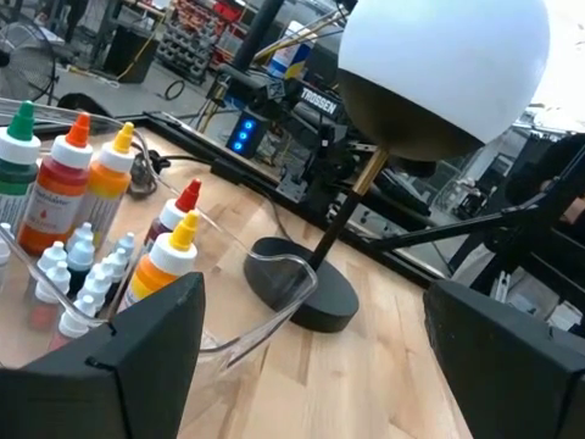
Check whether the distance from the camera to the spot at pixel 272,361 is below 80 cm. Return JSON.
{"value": true}
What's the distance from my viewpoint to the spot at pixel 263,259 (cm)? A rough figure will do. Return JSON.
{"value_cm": 38}
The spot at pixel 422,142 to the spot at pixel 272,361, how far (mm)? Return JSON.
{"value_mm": 285}
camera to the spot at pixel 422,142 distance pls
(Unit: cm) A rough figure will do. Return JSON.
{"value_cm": 43}
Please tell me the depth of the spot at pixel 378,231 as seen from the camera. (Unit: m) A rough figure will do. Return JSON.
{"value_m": 0.87}
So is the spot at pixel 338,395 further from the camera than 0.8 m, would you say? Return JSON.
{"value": false}
